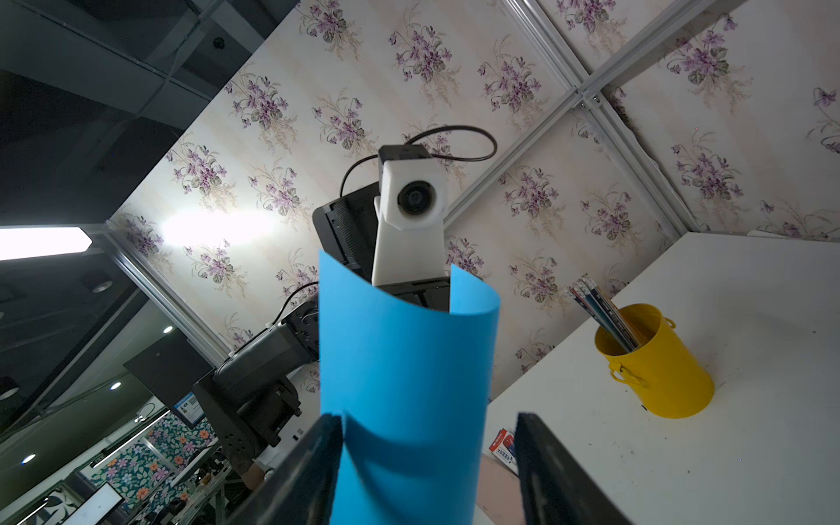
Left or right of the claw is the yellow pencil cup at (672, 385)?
right

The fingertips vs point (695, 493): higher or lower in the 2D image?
higher

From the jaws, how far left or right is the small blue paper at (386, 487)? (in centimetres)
left by 1.1

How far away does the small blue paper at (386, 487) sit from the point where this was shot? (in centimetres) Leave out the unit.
8.7

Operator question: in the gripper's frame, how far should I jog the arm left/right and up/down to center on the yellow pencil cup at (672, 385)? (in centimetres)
right by 32.1, down by 21.8

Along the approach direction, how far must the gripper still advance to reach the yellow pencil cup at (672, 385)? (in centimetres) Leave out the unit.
21.4

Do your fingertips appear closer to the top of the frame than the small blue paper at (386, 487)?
yes

